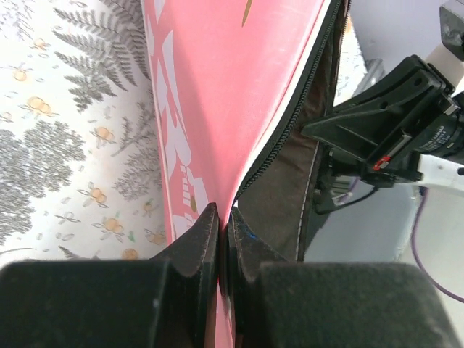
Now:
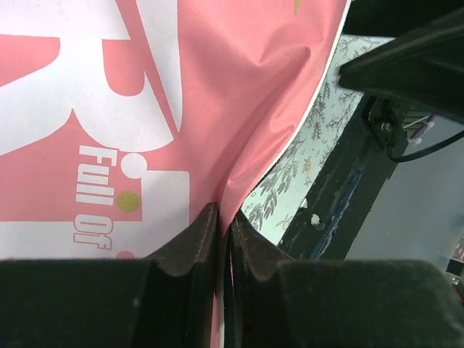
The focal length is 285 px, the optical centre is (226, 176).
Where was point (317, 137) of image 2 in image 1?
hidden
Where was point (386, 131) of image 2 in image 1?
[318, 194]
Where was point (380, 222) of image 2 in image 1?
[315, 260]
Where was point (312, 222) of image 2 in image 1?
hidden
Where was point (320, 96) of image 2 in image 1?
hidden
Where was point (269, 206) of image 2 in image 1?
hidden
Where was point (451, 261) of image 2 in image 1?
hidden
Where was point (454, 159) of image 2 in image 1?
[370, 221]
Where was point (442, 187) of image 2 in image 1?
[362, 241]
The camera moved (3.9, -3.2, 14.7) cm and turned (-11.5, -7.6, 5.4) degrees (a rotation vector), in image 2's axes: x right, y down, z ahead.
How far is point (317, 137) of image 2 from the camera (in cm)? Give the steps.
Match in image 1: hidden, so can't triangulate
Depth ≈ 29.1 cm
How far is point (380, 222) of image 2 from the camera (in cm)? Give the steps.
Match in image 1: (315, 260)
Lens distortion: small
Corrected for the turn = (315, 260) rotated by (11.5, 7.6, -5.4) degrees = (360, 193)
Shift in y = 193 - 222 = -29 px
Pixels from centre = 193 - 176 = 17 px
Depth = (focal length · move down - pixels from centre · move ahead) / shift = (285 · (-3.2) - 17 · 14.7) / (-29) = (-912 - 249.9) / (-29) = -1161.9 / (-29) = 40.1 cm
